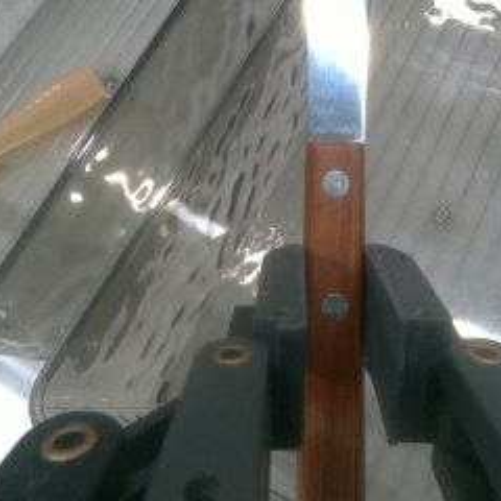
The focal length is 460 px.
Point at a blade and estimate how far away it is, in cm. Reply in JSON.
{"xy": [328, 67], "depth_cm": 8.7}
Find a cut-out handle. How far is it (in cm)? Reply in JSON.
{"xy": [78, 90], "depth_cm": 22.4}
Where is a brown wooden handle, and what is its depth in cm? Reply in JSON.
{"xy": [332, 451], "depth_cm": 8.7}
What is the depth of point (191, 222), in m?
0.152
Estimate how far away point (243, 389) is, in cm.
6.1
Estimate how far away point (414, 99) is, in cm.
21.8
